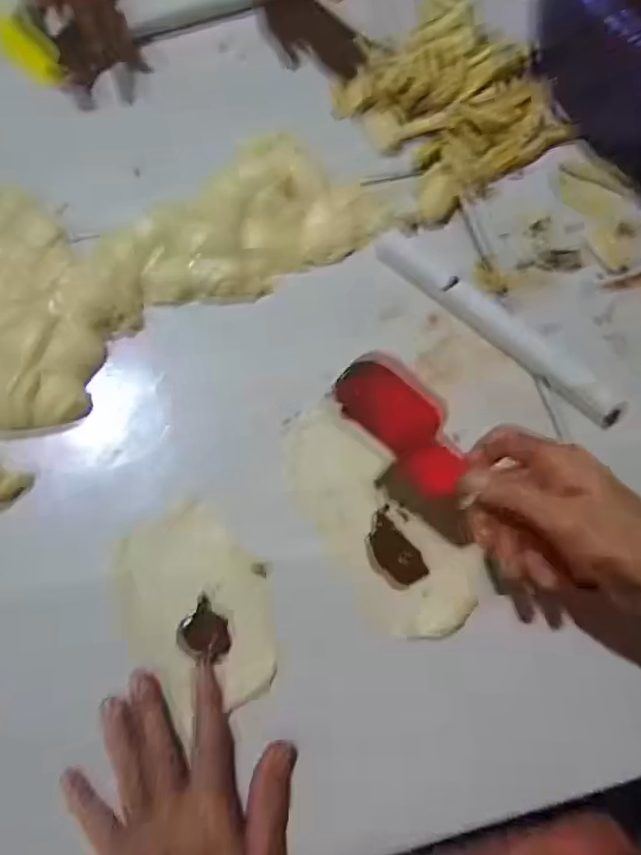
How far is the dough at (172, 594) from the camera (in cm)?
39.5
